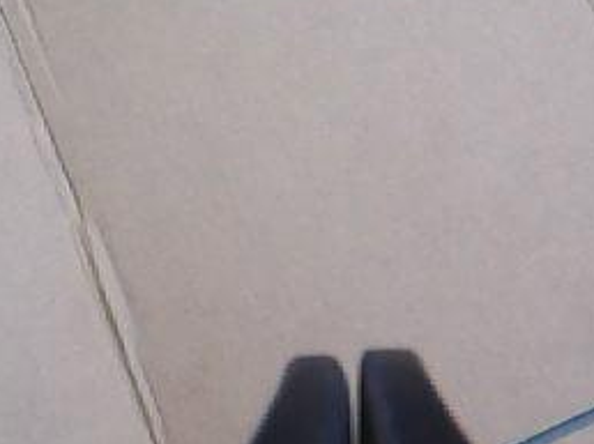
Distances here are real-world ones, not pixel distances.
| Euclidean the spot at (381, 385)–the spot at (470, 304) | 8.5 in |
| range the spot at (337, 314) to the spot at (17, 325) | 3.6 in |
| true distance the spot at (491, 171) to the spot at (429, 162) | 0.7 in |
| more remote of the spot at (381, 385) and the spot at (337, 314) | the spot at (337, 314) |
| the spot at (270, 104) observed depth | 13.6 in |
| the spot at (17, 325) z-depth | 13.1 in |
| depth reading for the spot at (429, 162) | 13.1 in |
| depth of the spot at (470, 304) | 12.6 in |
